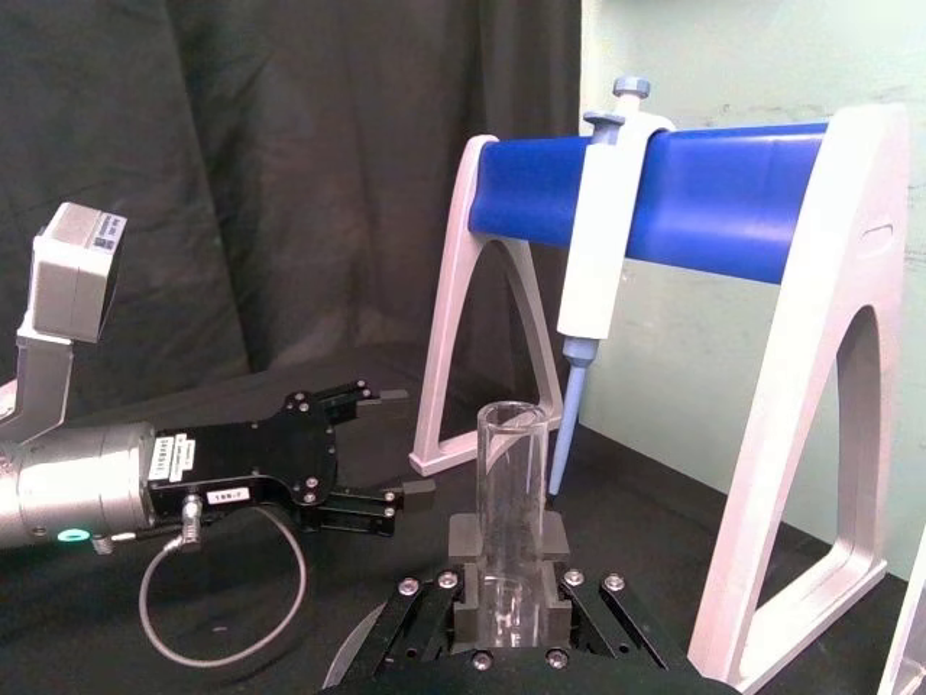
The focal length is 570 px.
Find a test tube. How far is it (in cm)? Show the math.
Position in the image: (512, 430)
Endpoints: (479, 524), (541, 524)
Span in pixels = 541 - 479 = 62 px
Physical span: about 1.5 cm
Depth = focal length * physical span / span in pixels = 570 * 1.5 / 62 = 13.8 cm
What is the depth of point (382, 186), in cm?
76.0
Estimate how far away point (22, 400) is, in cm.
24.5
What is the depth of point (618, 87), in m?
0.292
